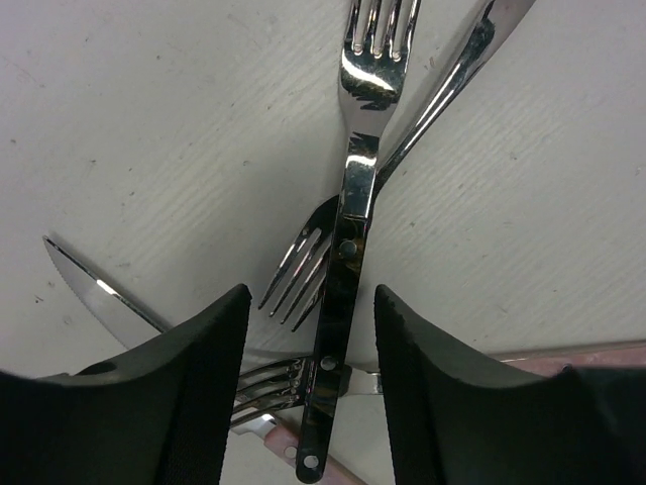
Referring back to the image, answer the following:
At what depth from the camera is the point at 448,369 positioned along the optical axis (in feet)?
0.23

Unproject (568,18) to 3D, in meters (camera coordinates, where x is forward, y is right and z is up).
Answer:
(0.142, 0.087, 0.083)

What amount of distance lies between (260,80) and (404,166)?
6.2 centimetres

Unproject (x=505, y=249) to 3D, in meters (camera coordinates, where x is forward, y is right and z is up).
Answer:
(0.162, 0.073, -0.001)

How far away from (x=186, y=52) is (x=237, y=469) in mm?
177

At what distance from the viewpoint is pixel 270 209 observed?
152 mm

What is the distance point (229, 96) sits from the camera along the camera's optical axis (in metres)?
0.14

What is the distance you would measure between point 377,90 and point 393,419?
11.0 centimetres

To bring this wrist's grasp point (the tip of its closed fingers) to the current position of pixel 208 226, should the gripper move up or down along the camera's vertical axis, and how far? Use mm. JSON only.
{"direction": "up", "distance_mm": 32}

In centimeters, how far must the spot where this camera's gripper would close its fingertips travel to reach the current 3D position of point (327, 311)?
0.8

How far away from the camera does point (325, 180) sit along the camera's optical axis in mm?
151

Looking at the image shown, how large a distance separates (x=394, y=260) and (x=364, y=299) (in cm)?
2.0

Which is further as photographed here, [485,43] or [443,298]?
[443,298]

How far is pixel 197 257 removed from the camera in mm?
155

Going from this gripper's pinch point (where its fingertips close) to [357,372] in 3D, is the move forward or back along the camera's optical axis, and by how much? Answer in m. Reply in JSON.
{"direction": "forward", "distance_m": 0.022}

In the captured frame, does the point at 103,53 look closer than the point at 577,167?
Yes

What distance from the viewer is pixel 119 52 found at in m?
0.14

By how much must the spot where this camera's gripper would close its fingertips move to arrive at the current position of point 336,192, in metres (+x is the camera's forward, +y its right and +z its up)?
(0.004, 0.011, 0.045)

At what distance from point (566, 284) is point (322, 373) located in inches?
4.36

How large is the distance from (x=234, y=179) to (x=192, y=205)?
0.02m

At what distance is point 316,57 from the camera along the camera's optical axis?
0.460 feet

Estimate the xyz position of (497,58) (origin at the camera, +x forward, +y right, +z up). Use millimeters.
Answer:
(144, 62, 69)

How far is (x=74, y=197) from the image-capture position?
0.481 feet

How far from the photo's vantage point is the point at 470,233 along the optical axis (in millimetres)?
160
